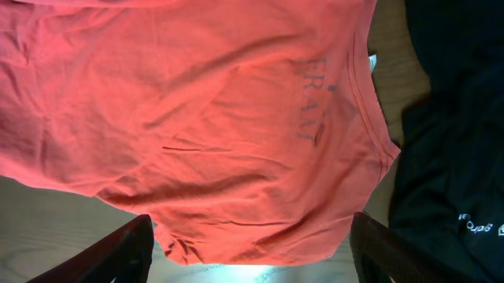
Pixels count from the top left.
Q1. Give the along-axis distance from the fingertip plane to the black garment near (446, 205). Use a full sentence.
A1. The forward distance from the fingertips along the approach axis to the black garment near (446, 205) is 15.8cm.

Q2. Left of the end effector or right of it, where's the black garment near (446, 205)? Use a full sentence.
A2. Aligning the TCP with the black garment near (446, 205) requires a shift to the right.

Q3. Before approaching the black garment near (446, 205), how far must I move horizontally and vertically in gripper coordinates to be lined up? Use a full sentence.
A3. Aligning the claw with the black garment near (446, 205) in the tool frame takes 22.1cm right and 11.4cm down.

